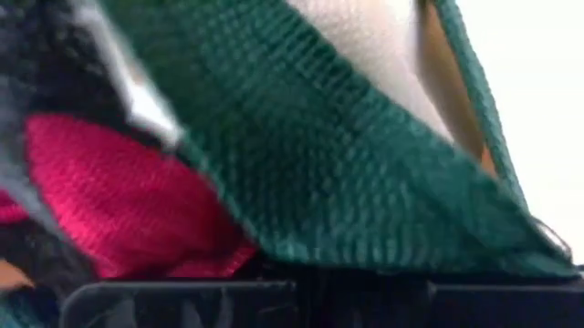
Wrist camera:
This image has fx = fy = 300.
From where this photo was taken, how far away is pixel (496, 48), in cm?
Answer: 13.8cm
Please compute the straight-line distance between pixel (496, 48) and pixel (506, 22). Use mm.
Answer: 14mm
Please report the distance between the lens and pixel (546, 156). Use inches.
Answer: 5.3in
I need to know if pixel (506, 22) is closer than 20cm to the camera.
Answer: yes
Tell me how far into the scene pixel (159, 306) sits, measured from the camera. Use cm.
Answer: 3.6cm
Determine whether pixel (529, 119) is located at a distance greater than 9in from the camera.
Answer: no
